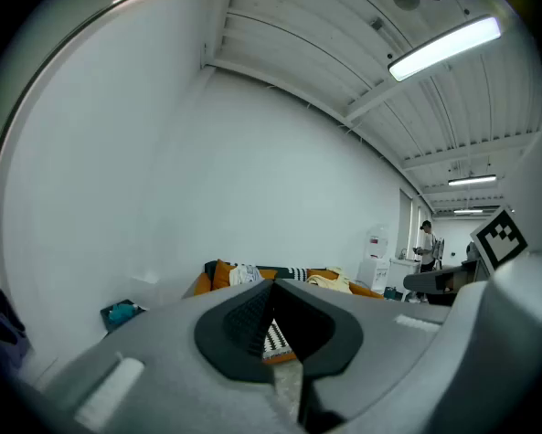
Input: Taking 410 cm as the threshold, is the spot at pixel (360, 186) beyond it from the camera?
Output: No.
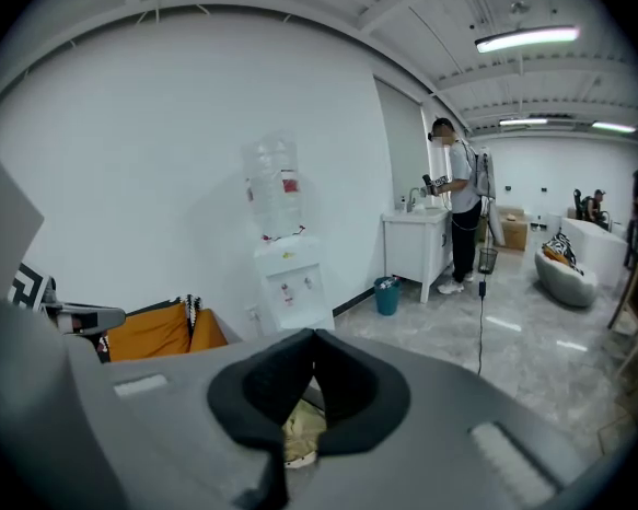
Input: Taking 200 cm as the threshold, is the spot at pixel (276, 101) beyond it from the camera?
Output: No.
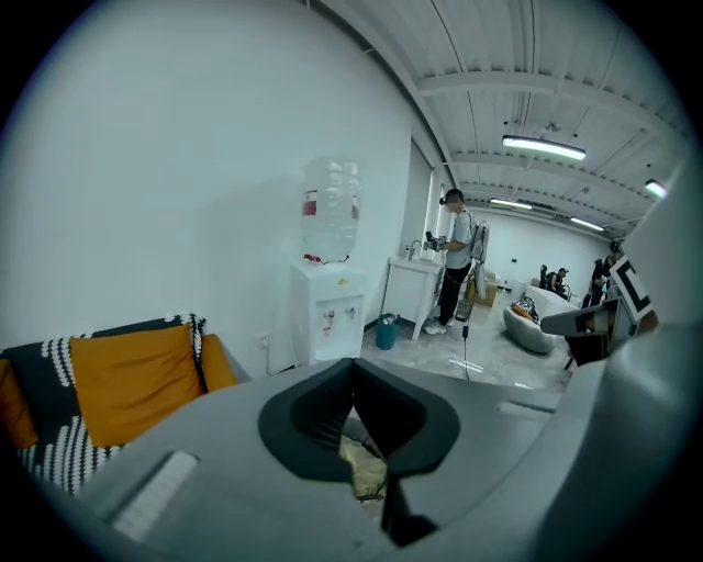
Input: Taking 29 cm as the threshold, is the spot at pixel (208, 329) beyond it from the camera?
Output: Yes.
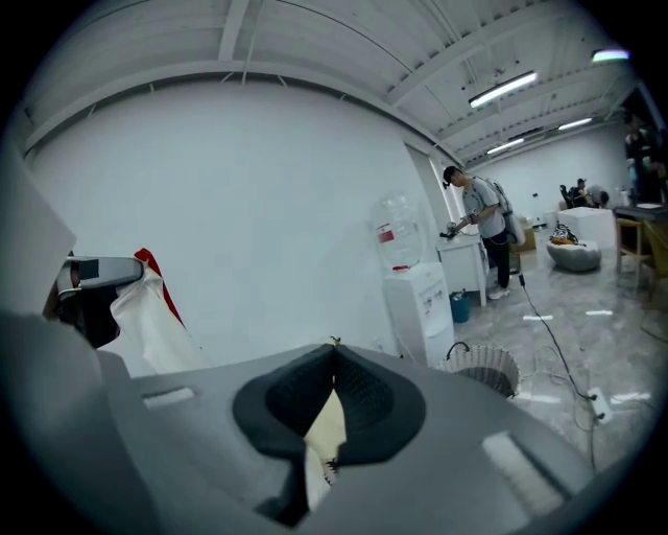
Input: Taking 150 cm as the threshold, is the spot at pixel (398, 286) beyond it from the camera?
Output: No.
